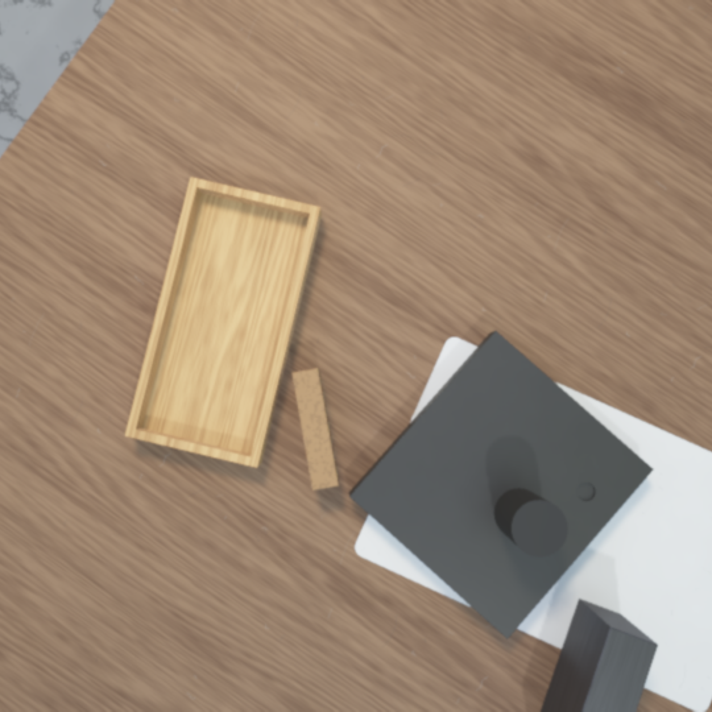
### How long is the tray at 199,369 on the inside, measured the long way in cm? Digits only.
20.8

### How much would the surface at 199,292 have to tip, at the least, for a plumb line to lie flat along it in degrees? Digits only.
90

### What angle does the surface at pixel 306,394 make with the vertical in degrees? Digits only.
90

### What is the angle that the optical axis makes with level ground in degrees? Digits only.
87

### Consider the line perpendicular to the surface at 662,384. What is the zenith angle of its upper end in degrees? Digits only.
0

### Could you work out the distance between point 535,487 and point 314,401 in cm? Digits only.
19.4

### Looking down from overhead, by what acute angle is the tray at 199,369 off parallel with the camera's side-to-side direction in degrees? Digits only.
77

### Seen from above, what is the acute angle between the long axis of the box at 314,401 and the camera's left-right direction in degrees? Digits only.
80

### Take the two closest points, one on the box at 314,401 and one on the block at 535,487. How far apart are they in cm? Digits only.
1.3

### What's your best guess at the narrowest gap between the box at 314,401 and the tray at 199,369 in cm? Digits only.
1.0

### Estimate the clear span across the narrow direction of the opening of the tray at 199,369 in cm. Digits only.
9.8

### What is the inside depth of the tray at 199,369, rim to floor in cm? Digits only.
1.7

